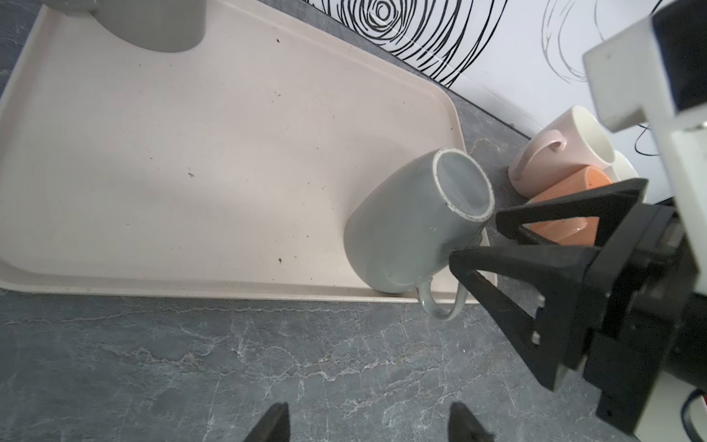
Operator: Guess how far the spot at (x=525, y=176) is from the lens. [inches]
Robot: Roughly 15.5 in
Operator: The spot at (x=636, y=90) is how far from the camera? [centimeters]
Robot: Roughly 10.1 cm
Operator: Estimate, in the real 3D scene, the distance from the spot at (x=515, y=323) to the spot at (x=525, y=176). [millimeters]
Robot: Roughly 300 mm
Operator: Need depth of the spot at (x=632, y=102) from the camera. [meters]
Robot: Roughly 0.103 m
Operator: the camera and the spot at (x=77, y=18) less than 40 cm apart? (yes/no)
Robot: Yes
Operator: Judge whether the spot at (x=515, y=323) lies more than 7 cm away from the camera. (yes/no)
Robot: Yes
